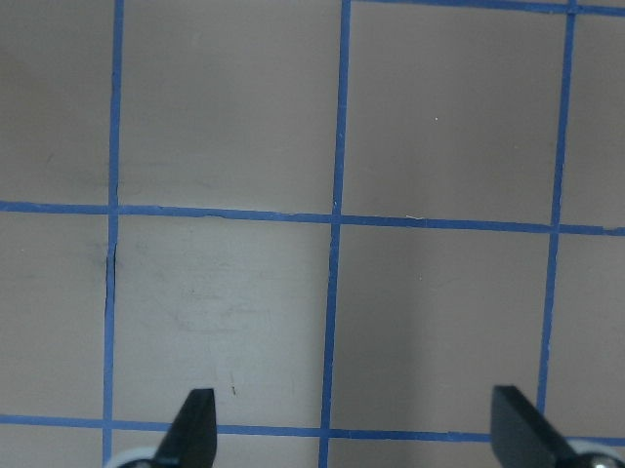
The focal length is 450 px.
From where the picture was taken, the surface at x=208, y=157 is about 19 inches away.
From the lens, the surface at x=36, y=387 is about 20 inches away.
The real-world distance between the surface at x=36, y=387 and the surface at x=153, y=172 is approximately 11 inches.
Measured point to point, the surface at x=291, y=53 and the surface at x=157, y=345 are 14 inches apart.
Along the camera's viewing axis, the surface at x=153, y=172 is 19 inches out.
